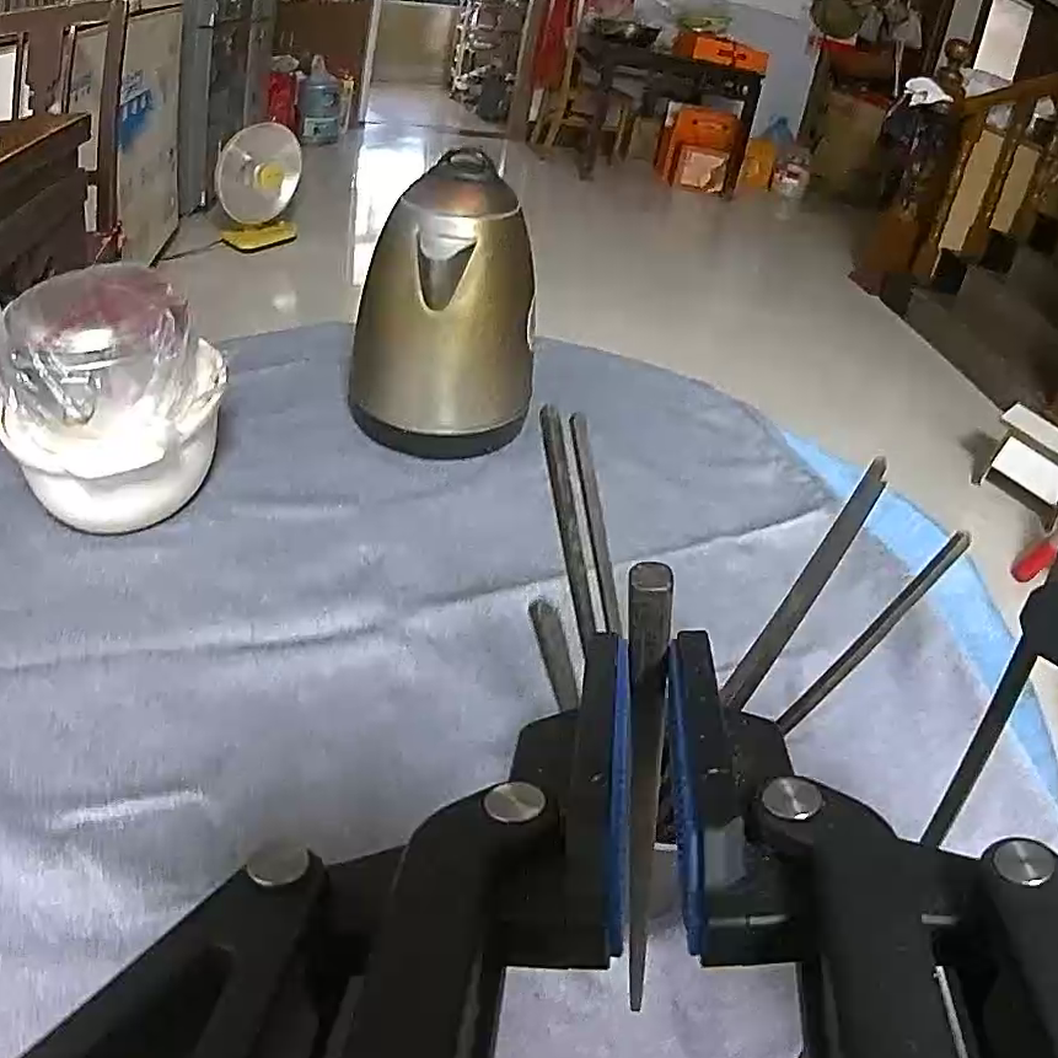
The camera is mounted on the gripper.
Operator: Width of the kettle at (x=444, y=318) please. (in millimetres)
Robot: 137 millimeters.
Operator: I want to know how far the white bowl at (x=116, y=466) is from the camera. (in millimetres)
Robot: 388 millimeters.
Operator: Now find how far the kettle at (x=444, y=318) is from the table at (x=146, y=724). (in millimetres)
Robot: 348 millimeters.
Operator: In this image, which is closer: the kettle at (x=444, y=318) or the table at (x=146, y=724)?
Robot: The table.
